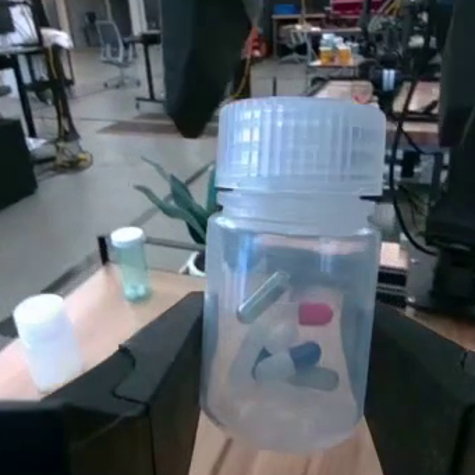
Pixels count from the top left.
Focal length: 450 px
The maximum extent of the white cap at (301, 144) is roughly 3 cm.
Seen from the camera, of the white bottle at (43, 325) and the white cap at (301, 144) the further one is the white bottle.
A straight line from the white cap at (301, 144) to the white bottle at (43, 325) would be 26 cm long.
